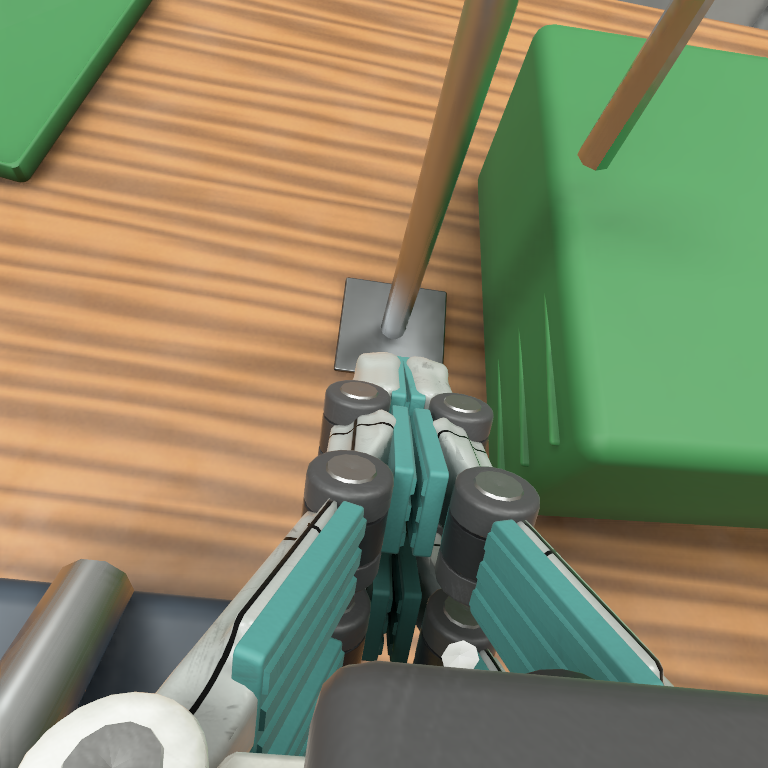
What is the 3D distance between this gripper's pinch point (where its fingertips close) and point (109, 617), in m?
0.089

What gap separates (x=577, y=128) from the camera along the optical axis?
0.239 metres

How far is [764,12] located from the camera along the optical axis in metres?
0.932

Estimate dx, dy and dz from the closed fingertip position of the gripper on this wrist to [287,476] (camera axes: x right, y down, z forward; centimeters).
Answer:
(-5.0, 2.6, 12.7)

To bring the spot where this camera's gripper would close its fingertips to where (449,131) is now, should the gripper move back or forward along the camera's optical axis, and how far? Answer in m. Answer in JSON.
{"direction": "forward", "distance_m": 0.030}

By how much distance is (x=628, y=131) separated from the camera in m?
0.175

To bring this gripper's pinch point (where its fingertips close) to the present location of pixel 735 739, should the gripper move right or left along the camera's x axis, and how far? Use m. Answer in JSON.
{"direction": "right", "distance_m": 0.017}

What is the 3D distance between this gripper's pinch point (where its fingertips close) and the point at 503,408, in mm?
132

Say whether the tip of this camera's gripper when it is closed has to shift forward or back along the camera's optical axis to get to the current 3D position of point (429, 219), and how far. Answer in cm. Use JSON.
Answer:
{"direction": "forward", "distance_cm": 6.9}

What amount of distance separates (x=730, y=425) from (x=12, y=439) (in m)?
0.306

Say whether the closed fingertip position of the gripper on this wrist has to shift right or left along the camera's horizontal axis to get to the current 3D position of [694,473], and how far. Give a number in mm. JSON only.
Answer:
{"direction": "right", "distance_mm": 106}

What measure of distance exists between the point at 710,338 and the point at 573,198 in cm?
7.5

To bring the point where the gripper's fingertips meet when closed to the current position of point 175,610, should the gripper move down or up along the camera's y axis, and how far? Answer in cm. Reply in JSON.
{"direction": "down", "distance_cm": 4.7}

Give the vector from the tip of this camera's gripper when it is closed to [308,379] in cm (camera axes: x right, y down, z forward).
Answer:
(-4.2, -2.3, 14.8)

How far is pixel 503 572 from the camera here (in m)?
0.084

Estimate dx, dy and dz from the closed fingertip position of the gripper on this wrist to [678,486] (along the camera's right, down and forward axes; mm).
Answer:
(110, 19, 63)

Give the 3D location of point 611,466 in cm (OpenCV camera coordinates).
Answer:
(7.8, 2.8, 18.9)

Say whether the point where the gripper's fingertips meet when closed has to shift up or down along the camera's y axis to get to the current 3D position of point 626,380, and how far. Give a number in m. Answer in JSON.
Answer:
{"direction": "up", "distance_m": 0.021}

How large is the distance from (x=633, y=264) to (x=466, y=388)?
0.116m

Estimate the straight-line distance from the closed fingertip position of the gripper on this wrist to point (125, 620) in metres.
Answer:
0.093
